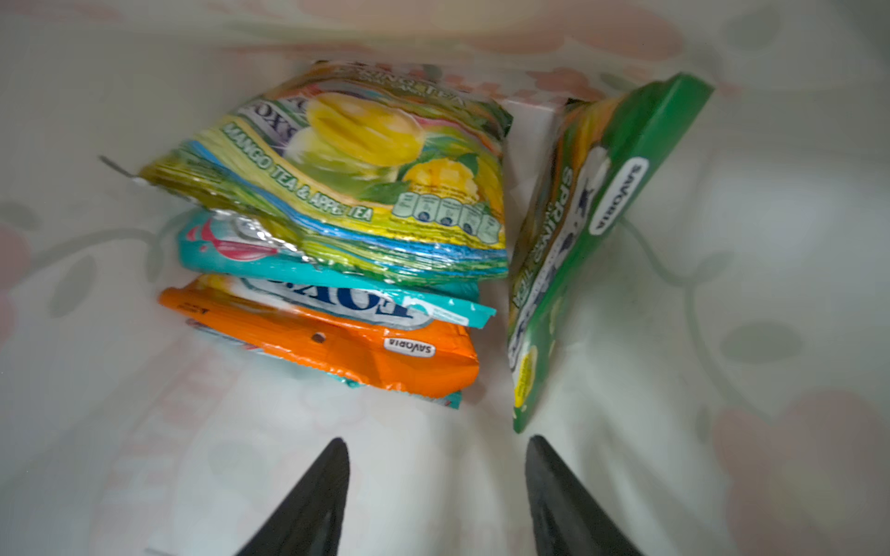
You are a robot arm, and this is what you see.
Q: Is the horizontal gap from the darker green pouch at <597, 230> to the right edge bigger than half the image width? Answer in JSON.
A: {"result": "no"}
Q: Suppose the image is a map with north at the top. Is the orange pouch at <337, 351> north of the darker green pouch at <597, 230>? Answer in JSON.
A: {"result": "no"}
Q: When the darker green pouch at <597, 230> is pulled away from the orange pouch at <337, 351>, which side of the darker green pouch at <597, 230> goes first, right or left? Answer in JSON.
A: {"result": "right"}
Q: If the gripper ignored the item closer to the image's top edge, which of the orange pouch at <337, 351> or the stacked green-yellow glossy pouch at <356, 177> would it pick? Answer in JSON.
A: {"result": "the orange pouch"}
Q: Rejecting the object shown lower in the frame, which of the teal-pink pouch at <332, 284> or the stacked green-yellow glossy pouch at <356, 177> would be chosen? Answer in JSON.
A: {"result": "the stacked green-yellow glossy pouch"}
